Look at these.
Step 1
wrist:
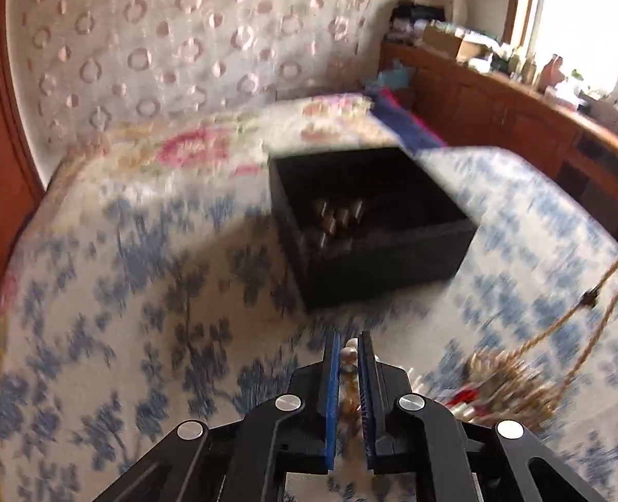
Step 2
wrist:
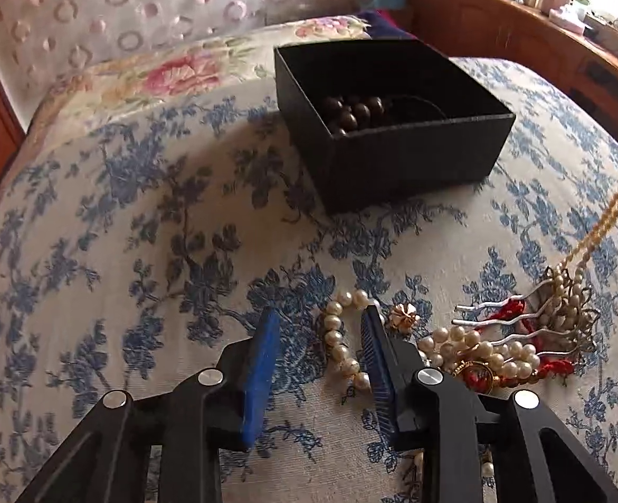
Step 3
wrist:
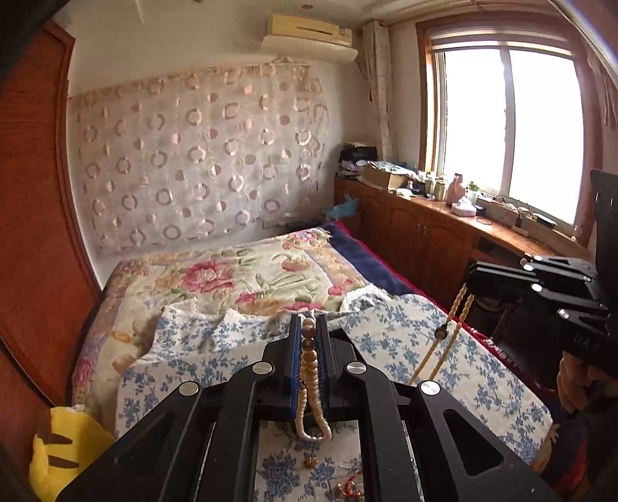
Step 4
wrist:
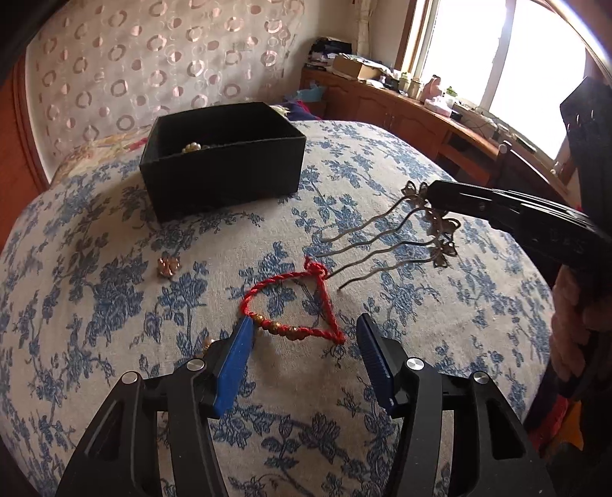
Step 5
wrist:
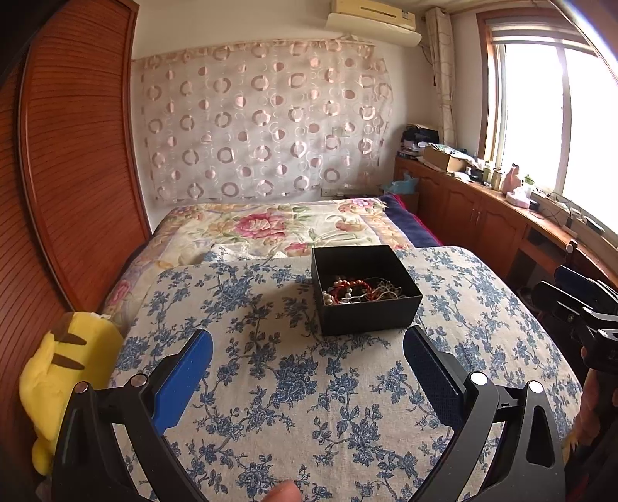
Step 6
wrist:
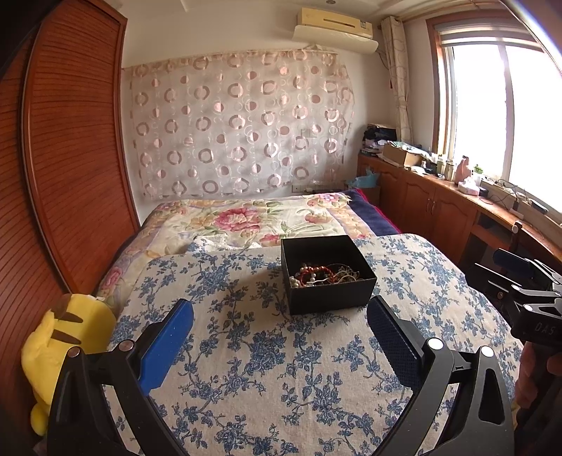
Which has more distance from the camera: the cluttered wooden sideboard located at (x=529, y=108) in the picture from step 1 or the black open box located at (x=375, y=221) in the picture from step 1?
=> the cluttered wooden sideboard
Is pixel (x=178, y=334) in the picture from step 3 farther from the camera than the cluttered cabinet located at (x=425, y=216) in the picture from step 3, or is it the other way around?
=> The cluttered cabinet located at (x=425, y=216) in the picture from step 3, it's more distant.
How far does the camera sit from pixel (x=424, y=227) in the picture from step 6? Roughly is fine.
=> Approximately 140 centimeters.
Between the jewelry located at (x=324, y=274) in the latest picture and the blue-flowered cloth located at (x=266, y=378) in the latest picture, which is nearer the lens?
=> The blue-flowered cloth sits closer.
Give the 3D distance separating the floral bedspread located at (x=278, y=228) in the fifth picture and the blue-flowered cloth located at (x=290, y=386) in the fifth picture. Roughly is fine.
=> 101 centimeters
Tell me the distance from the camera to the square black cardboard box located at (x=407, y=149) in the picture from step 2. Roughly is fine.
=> Approximately 16 centimeters.
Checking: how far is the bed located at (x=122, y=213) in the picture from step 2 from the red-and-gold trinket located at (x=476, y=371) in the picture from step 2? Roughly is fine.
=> Roughly 23 centimeters.
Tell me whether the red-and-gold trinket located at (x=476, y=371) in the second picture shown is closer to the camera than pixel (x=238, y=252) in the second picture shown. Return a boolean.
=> true
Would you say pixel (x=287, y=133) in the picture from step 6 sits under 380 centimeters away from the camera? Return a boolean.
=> true
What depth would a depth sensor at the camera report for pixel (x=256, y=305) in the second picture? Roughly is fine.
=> The camera is 16 centimeters from pixel (x=256, y=305) in the second picture.
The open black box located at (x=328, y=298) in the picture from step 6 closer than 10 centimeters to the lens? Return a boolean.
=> false
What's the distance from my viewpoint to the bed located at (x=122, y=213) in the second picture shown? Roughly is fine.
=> It's roughly 19 centimeters from the lens.
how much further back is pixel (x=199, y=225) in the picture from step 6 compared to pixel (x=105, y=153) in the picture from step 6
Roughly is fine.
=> Pixel (x=199, y=225) in the picture from step 6 sits 42 centimeters further back.
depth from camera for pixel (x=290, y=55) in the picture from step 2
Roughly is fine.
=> Roughly 21 centimeters from the viewpoint.
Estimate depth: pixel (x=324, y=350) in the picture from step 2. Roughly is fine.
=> I'd estimate 15 centimeters.
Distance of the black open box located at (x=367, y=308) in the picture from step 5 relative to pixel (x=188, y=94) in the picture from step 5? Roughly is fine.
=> approx 218 centimeters
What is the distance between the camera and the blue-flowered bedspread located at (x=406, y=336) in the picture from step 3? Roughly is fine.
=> Around 43 centimeters.
